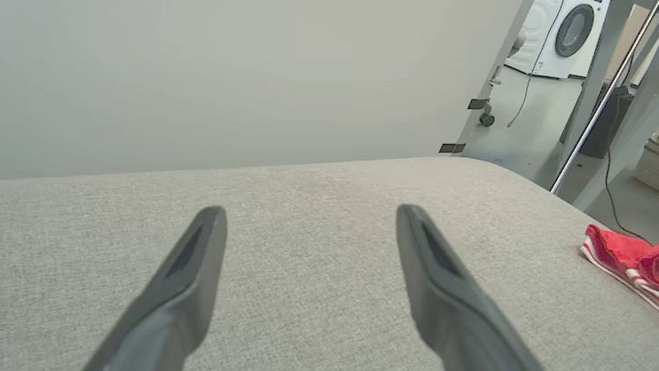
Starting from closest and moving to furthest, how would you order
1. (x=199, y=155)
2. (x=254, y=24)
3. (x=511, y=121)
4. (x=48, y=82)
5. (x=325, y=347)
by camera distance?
(x=325, y=347) → (x=48, y=82) → (x=254, y=24) → (x=199, y=155) → (x=511, y=121)

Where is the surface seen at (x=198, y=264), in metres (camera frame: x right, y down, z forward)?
(-0.025, 0.015, 0.082)

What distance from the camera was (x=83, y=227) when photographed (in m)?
0.28

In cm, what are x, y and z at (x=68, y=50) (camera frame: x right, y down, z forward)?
(-29.1, -15.2, 46.1)

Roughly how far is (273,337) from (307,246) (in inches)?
3.66

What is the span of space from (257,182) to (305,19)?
0.28 m

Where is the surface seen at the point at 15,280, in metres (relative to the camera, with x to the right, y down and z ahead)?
(-0.170, 0.052, 0.220)

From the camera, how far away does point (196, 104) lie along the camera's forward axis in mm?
567

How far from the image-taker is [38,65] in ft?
1.49

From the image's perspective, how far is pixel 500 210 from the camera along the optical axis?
47.9 centimetres

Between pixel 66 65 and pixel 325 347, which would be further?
pixel 66 65

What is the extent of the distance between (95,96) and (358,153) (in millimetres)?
423

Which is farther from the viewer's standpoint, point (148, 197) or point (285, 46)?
point (285, 46)

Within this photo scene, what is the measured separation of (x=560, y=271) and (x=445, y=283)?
1.213 ft

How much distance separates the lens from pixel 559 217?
0.51 m

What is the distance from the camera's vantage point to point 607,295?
1.264 feet

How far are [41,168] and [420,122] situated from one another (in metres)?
0.60

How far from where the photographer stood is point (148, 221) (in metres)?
0.30

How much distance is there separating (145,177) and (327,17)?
0.35m

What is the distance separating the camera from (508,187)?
22.16 inches

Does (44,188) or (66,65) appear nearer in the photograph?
(44,188)

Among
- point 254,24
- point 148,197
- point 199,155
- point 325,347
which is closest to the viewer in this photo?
point 325,347

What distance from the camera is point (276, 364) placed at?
0.22 m
